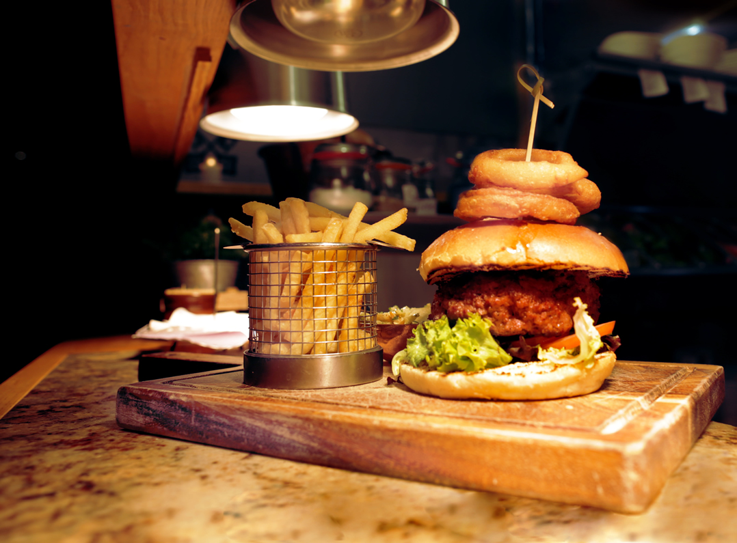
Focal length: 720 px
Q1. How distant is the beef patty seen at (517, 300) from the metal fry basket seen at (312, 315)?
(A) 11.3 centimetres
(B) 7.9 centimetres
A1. (A)

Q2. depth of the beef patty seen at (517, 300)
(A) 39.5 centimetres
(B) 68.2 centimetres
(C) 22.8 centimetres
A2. (A)

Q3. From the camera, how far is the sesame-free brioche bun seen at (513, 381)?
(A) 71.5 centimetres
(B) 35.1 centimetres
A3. (B)

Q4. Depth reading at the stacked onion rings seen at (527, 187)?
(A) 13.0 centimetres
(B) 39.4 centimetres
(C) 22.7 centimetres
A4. (B)

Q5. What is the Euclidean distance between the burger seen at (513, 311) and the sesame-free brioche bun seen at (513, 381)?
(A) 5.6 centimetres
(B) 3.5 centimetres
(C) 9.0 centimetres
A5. (A)

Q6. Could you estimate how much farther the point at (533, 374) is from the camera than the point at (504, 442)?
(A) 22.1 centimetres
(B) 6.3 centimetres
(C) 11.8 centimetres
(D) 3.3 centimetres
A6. (B)

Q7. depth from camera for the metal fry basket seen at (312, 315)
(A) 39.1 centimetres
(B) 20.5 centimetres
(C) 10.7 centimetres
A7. (A)

